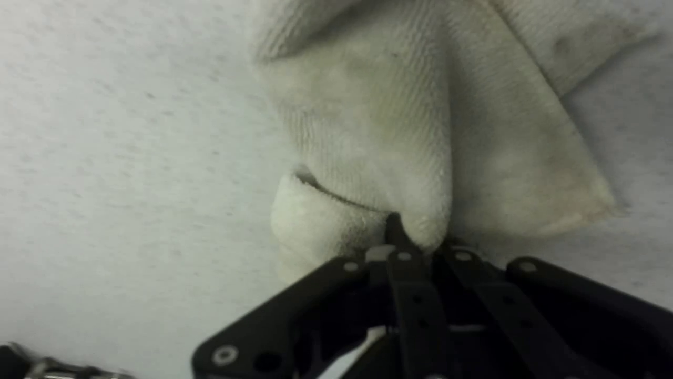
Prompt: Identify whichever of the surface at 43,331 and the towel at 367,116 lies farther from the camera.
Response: The surface at 43,331

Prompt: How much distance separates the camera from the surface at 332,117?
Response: ~0.150 meters

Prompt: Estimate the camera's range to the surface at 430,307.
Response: ~0.095 meters

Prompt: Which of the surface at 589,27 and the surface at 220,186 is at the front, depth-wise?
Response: The surface at 589,27

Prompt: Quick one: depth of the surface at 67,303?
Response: ~0.299 meters

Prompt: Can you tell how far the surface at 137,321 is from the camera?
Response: ~0.300 meters

